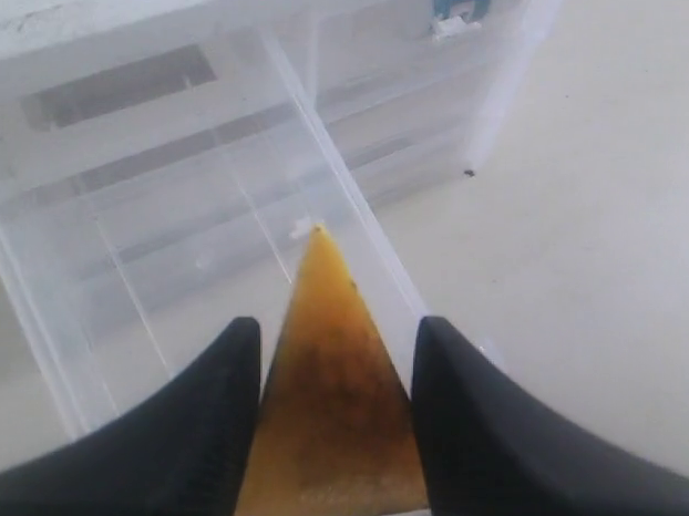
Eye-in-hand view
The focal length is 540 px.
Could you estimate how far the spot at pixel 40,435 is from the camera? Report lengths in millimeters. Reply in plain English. Looks like 362 millimetres.
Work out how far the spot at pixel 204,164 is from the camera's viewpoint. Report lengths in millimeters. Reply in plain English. Around 305 millimetres.
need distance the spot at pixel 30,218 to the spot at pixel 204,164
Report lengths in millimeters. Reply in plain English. The distance is about 90 millimetres.
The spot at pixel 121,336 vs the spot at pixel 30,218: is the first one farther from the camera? yes
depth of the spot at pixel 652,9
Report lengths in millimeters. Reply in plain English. Looks like 581 millimetres.
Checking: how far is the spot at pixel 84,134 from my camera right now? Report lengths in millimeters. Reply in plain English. It's 250 millimetres away.
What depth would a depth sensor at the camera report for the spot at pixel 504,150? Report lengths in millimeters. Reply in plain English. Maybe 486 millimetres.
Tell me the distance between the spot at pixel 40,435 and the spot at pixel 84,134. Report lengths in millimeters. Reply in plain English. I get 219 millimetres.
